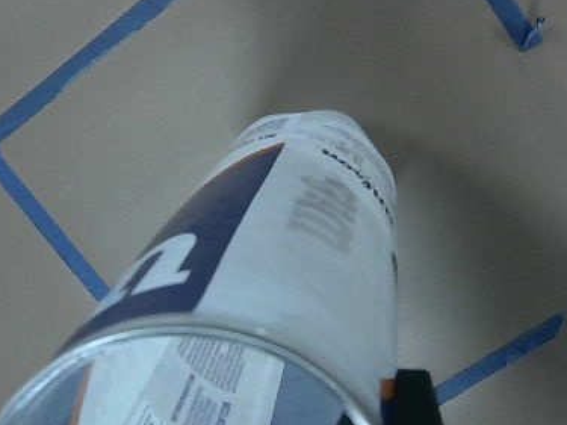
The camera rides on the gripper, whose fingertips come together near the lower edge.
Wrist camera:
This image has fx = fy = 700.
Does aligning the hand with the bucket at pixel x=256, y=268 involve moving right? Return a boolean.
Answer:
false
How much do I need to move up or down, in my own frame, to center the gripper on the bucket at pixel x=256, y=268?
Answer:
In the wrist camera image, the vertical offset of the bucket at pixel x=256, y=268 from the gripper's pointing line is 3.6 centimeters up.
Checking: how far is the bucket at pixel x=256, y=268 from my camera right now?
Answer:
Judging by eye, the bucket at pixel x=256, y=268 is 15.1 centimeters from the camera.
